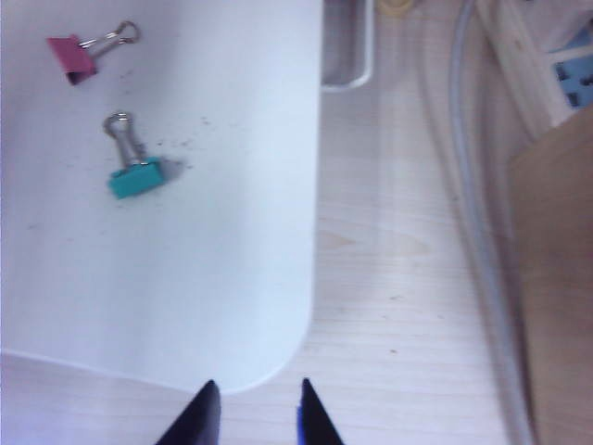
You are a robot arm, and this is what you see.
If the pink clip located at [70, 55] is the target, is a rightward correction in the camera view the wrong move?
1: no
2: yes
Answer: 2
In the camera's view, would moving the gripper a little to the left bring it sideways nearer to the pink clip located at [70, 55]?
1: yes
2: no
Answer: 1
To tap the teal clip located at [140, 177] on the edge nearest to the gripper, which edge should the gripper aim for, left or right as seen by the camera?
1: left
2: right
Answer: 2
